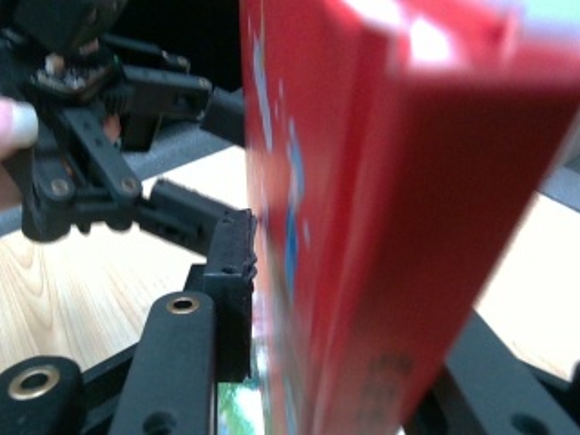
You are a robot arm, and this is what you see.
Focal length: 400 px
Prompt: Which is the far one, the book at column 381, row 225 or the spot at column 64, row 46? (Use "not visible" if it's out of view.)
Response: spot at column 64, row 46

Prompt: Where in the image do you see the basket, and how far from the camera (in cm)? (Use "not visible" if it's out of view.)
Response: not visible

